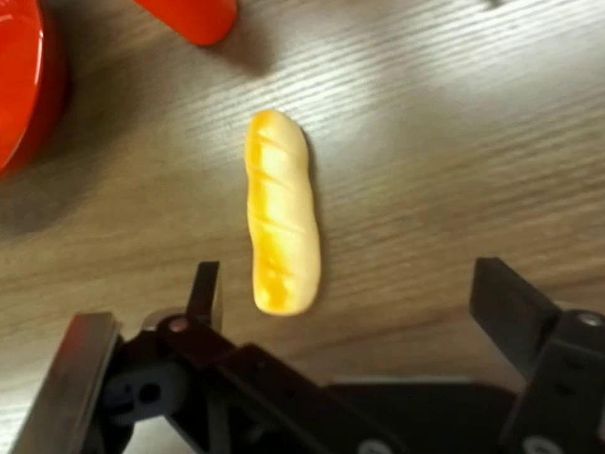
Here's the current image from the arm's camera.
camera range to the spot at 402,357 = 23.3 centimetres.
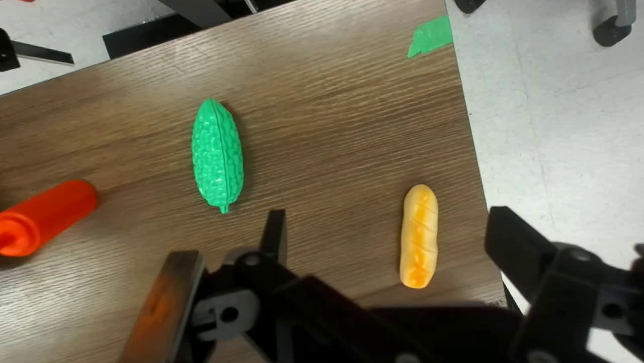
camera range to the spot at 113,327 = 38.2 centimetres.
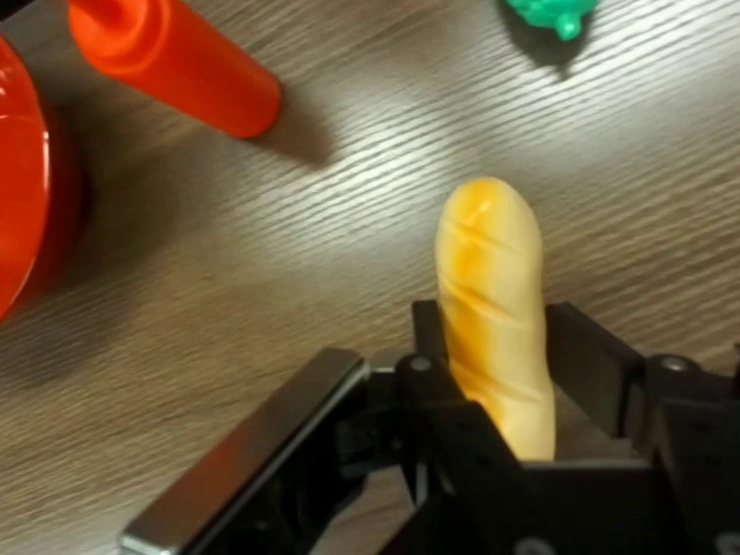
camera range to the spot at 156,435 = 27.9 centimetres.
